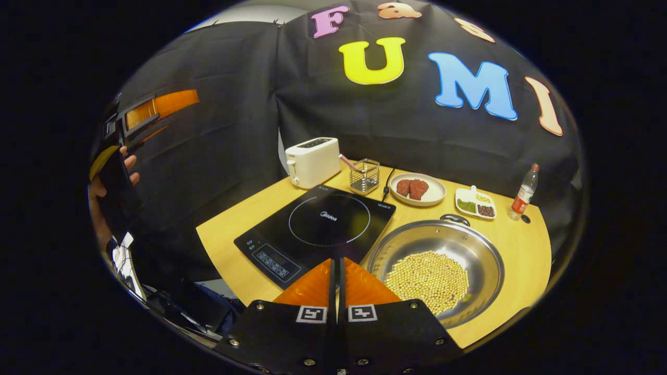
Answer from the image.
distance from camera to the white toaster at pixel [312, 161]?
About 55.7 centimeters from the camera.
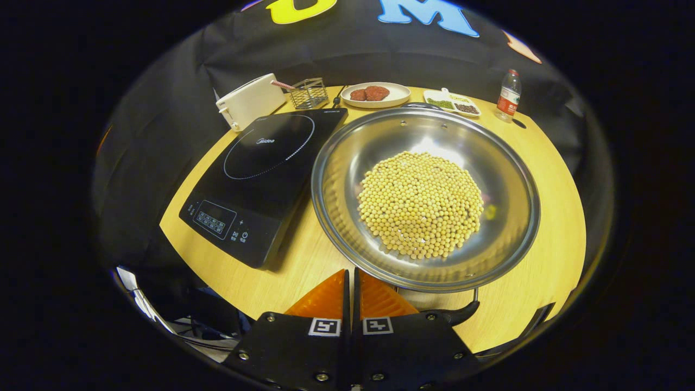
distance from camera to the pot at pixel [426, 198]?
About 19.9 centimeters from the camera.
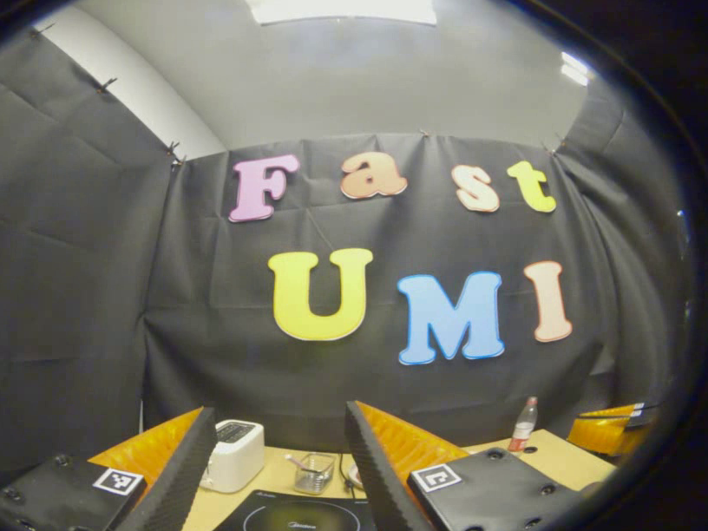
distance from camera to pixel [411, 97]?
About 221.9 centimeters from the camera.
